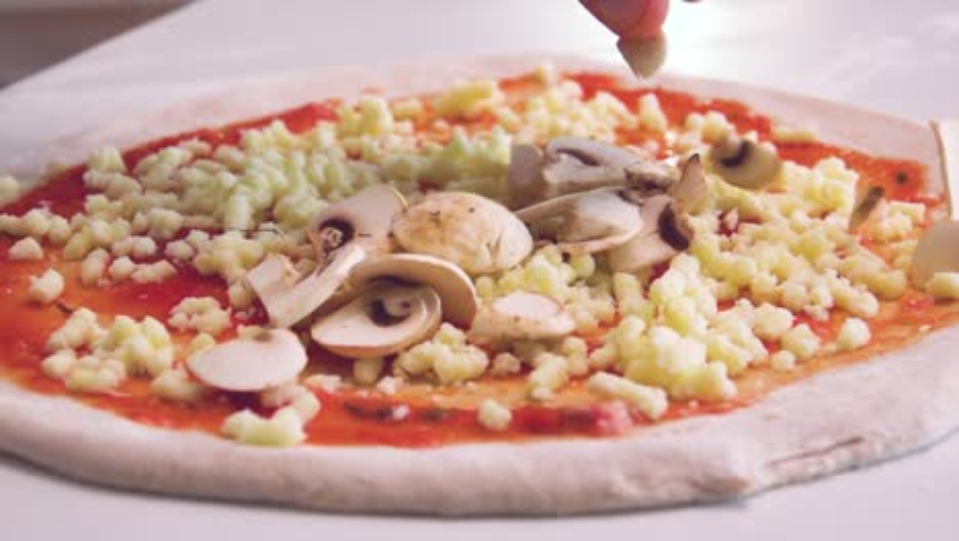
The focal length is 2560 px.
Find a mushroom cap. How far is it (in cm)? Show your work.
Position in the image: (464, 232)
Opposite edges: (396, 218), (531, 244)
Size in pixels = sqrt((531 - 396)^2 + (244 - 218)^2) = 137 px
True size: about 4.0 cm
Depth = focal length * true size / size in pixels = 2560 * 4.0 / 137 = 74.7 cm
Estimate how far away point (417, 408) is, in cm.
68.8
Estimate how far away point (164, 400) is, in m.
0.70
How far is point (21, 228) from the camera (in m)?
0.81
